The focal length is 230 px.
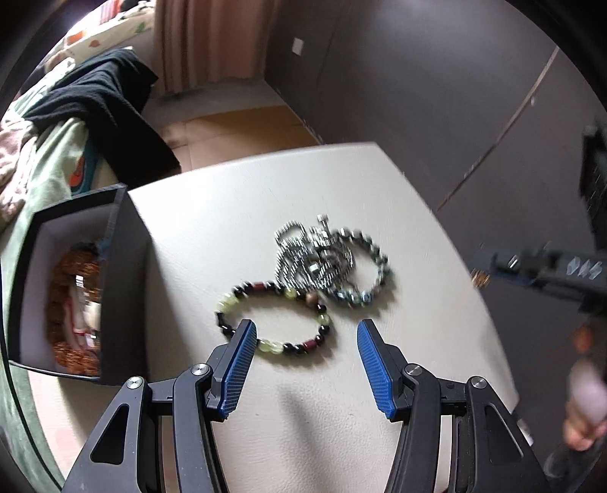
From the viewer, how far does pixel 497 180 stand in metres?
0.368

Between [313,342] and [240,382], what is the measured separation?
0.068 m

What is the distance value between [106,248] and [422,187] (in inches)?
27.14

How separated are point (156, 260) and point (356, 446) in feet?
0.645

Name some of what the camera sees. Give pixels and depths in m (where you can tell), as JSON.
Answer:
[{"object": "black box", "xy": [125, 288], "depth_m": 0.107}, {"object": "silver chain", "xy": [311, 258]}, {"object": "white table", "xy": [379, 182], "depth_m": 0.229}, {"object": "bead bracelet", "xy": [273, 315]}]

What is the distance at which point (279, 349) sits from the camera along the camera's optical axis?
0.140m

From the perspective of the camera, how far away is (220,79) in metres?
1.037

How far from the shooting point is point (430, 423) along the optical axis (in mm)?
45

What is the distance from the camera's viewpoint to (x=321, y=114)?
0.867m

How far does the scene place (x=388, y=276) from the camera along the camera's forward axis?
0.598 feet

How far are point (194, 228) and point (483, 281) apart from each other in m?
0.236

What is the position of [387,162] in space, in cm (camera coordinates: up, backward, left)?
(12.1, -24.9, -9.9)

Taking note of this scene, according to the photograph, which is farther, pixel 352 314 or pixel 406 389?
pixel 352 314

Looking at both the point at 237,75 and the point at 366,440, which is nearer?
the point at 366,440

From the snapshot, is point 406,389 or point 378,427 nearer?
point 406,389

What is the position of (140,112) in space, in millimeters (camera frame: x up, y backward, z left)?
(648, -650, 704)

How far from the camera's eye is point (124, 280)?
0.106 metres

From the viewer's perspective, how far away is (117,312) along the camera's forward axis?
9.3 cm
